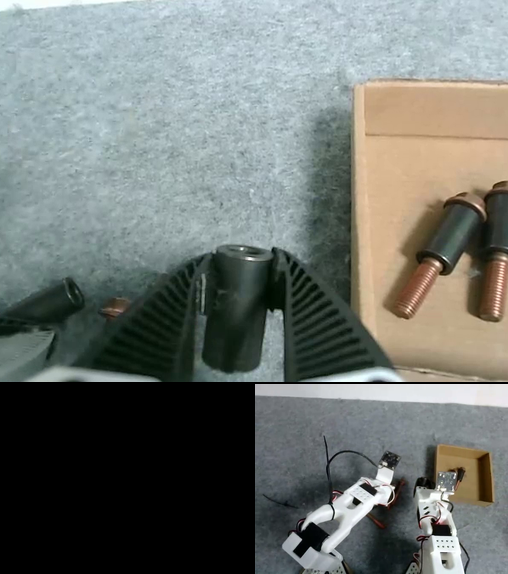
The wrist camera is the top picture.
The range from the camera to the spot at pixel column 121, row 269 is 20.4 centimetres.
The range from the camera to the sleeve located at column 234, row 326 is 11.9 centimetres.
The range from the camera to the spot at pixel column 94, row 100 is 29.2 centimetres.
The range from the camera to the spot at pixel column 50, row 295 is 18.4 centimetres.
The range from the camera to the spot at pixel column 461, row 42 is 29.9 centimetres.
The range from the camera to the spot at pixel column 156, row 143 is 25.9 centimetres.
